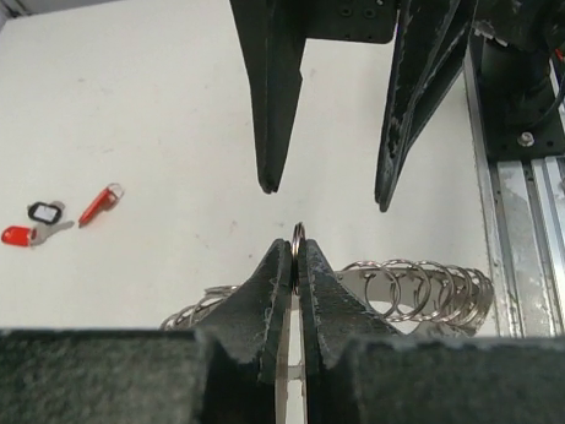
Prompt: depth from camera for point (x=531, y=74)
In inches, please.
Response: 17.0in.

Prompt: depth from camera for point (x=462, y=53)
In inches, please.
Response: 7.6in.

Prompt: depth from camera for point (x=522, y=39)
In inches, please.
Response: 14.8in.

